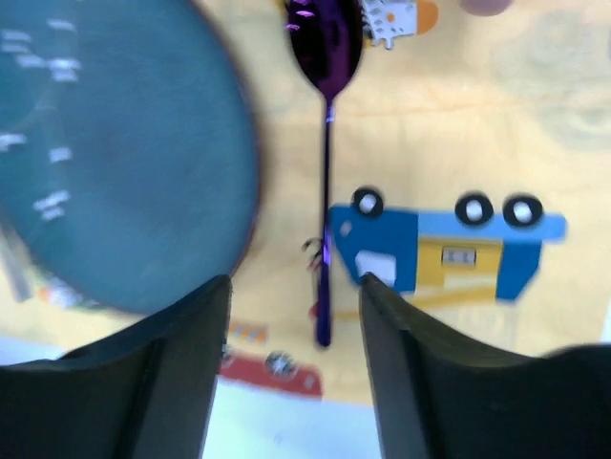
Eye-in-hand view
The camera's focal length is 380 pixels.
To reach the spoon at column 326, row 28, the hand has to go right.
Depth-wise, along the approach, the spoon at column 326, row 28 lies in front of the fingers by 0.110 m.
